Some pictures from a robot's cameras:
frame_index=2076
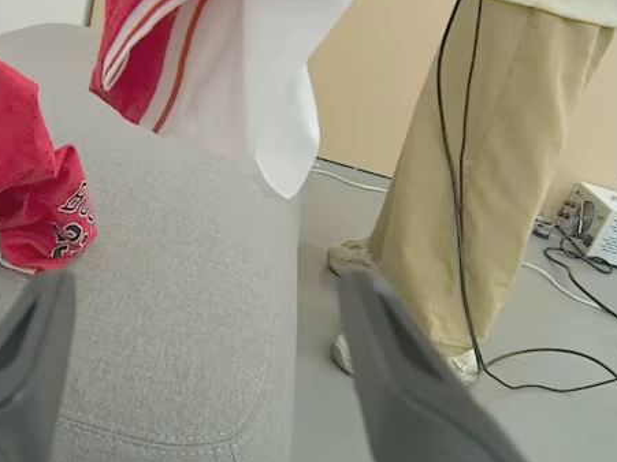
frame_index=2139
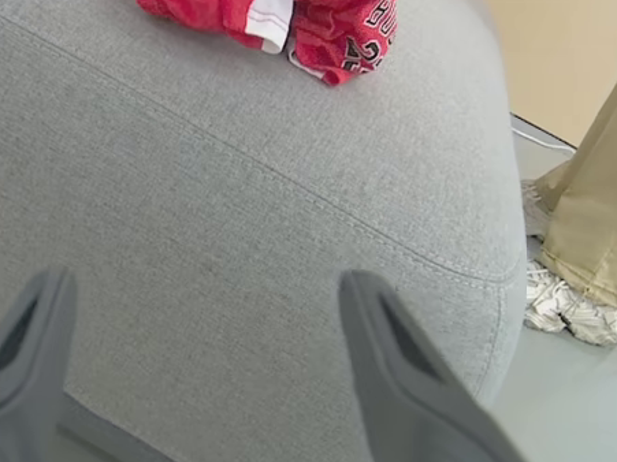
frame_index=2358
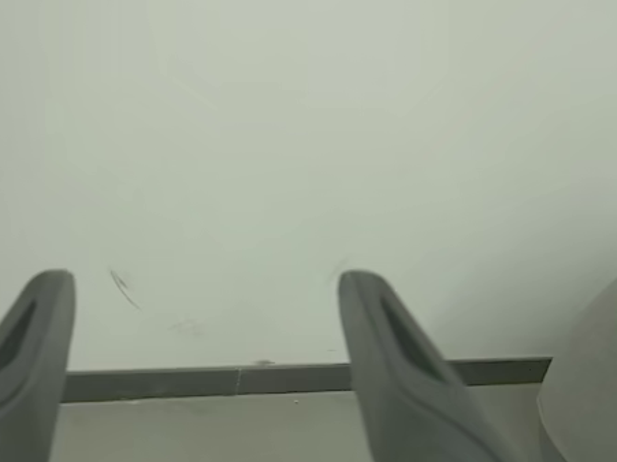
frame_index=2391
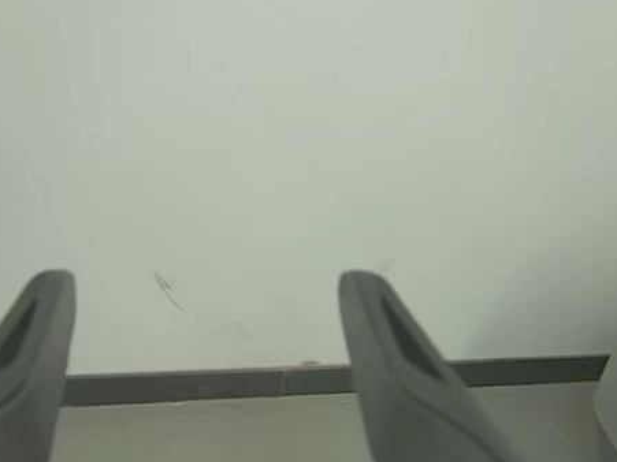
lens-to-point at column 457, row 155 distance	0.814 m.
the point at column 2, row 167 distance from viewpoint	0.699 m.
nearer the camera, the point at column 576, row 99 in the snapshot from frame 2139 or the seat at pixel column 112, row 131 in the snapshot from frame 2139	The seat at pixel column 112, row 131 in the snapshot from frame 2139.
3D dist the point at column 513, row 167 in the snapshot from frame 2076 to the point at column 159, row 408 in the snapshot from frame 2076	0.769 m.
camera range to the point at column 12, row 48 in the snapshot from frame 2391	0.648 m.
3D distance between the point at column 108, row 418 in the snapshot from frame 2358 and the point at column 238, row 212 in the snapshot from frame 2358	0.324 m.
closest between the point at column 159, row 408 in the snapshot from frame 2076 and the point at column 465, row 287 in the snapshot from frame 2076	The point at column 159, row 408 in the snapshot from frame 2076.
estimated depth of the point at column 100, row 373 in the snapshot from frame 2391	0.854 m.
